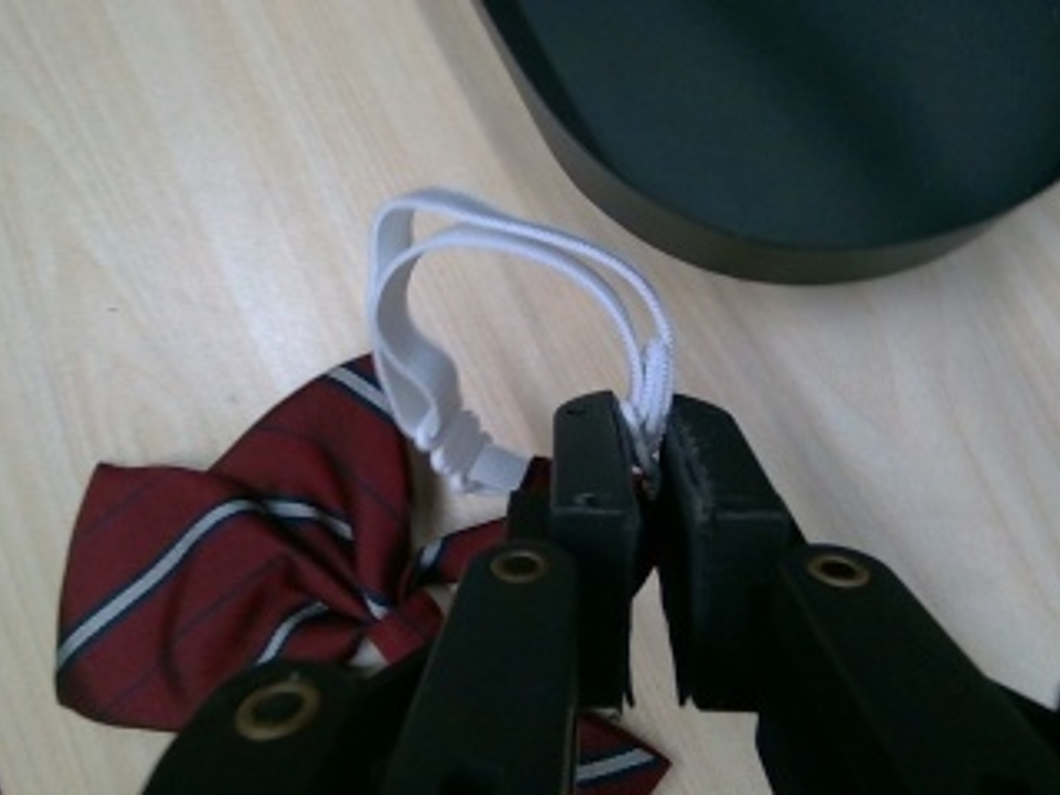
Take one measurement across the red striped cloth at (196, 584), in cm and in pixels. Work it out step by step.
Actual size ≈ 9.1 cm
Edge pixels: (61, 641), (409, 496)
Size in the image = √((409 - 61)² + (641 - 496)²) = 377 px
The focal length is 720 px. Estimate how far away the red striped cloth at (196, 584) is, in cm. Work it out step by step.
Depth = focal length · actual size / size in the image = 720 · 9.1 / 377 = 17.4 cm
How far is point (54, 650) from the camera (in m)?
0.183
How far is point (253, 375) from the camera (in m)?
0.188
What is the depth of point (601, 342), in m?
0.183
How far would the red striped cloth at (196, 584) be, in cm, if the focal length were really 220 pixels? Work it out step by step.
Depth = focal length · actual size / size in the image = 220 · 9.1 / 377 = 5.3 cm
